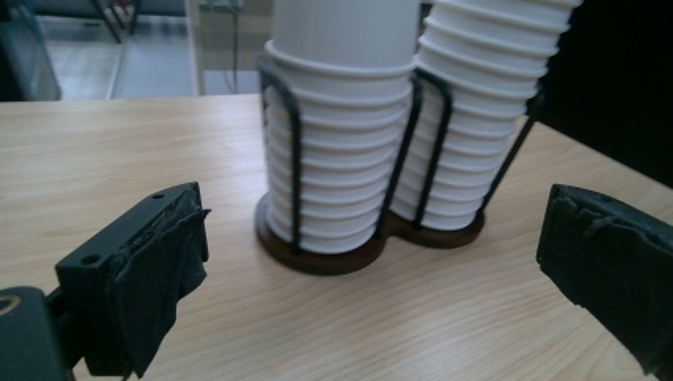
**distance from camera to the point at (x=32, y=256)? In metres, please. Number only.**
0.22

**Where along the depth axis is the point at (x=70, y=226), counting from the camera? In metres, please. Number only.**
0.25

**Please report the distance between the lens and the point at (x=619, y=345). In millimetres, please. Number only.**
226

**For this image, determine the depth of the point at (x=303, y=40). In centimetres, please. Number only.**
17

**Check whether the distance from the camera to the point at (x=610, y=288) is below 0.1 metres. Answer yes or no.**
Yes.

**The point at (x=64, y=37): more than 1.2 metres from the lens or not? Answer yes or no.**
Yes.

